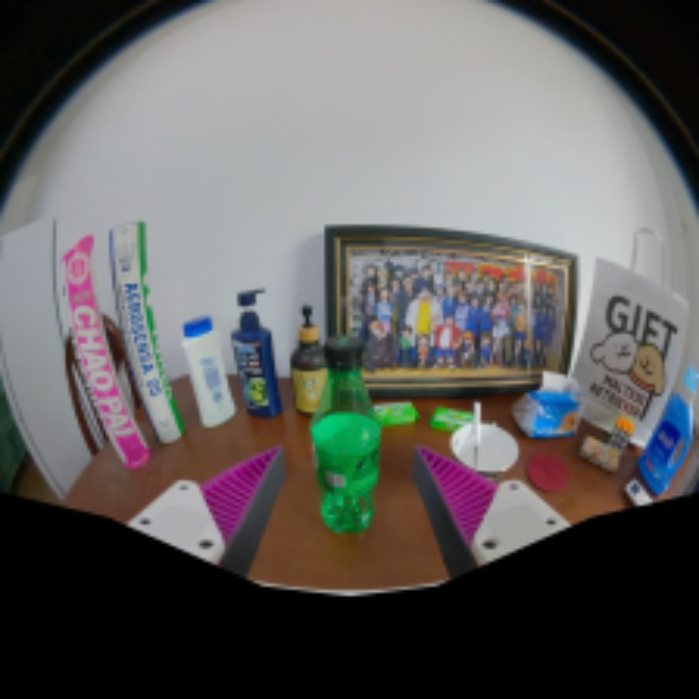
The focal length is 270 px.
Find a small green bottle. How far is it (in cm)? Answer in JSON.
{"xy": [344, 429], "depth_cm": 21.9}
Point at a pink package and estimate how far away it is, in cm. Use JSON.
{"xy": [126, 441], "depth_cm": 32.1}
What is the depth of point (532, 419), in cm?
40.7
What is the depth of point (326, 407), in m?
0.23
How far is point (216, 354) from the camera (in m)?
0.45
